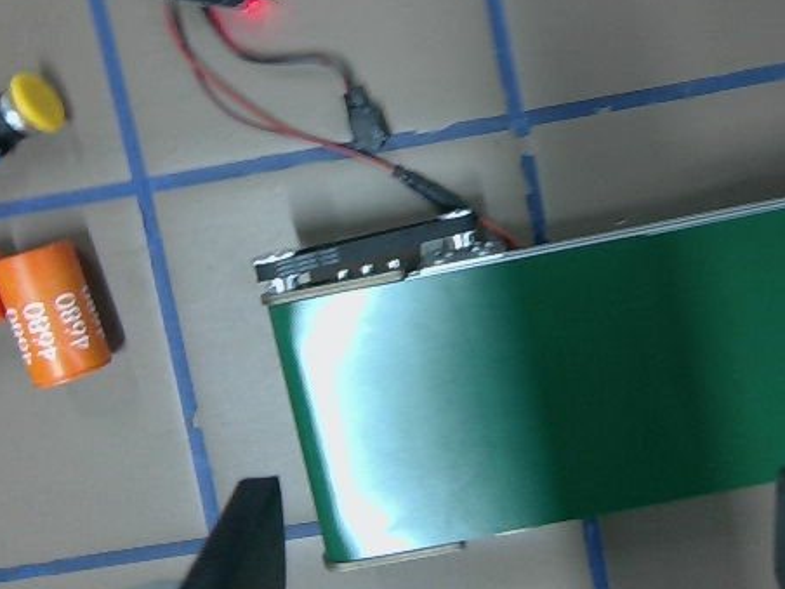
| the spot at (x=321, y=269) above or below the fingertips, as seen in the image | Above |
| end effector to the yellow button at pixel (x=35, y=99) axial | 329mm |
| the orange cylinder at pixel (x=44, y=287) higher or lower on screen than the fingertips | Higher |
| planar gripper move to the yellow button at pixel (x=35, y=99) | Left by 268mm / up by 82mm |
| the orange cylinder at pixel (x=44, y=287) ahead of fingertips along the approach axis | 312mm |
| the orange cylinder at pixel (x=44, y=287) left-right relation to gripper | Left |
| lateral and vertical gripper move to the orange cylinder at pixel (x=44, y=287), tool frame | Left by 260mm / down by 28mm |
